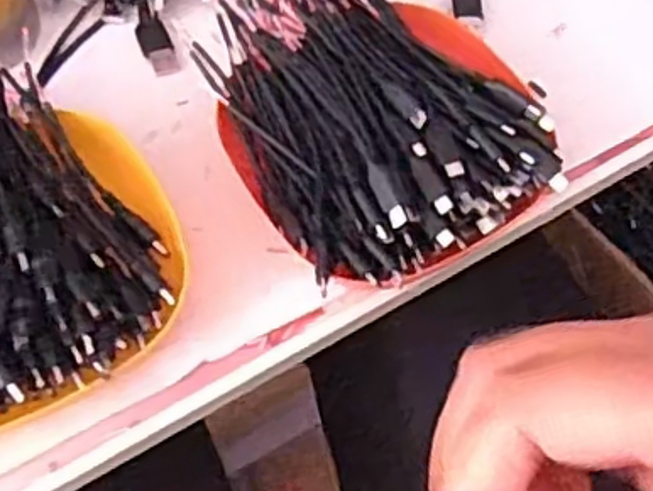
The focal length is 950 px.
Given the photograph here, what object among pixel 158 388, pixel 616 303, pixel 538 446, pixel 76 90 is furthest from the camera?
pixel 616 303

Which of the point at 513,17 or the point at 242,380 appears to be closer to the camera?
the point at 242,380

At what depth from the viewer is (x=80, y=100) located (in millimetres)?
477

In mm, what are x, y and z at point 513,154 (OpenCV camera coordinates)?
(78, -38, 392)

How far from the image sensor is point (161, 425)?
1.299ft

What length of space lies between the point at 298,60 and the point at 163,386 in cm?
15.5

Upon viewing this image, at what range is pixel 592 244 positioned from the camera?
0.661 metres

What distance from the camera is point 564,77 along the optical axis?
479mm

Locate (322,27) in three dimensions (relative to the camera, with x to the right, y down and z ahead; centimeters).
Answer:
(-0.2, -9.9, 43.2)

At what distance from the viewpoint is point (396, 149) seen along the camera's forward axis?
0.402 m

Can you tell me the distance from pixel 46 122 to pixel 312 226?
131 millimetres

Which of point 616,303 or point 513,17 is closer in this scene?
point 513,17

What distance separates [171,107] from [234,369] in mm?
141

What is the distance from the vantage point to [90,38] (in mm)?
491

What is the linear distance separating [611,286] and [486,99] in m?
0.291

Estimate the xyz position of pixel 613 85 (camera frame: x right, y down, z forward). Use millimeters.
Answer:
(145, -81, 475)

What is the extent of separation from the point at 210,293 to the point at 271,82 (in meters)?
0.099

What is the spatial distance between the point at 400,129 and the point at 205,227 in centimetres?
10.4

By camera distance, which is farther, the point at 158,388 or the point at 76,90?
the point at 76,90

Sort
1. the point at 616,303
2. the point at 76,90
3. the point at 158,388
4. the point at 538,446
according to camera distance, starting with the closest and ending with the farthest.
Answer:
the point at 538,446, the point at 158,388, the point at 76,90, the point at 616,303

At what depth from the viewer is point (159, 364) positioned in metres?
0.403

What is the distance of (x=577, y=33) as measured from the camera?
0.491 metres

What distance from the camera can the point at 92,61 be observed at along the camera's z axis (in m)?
0.485
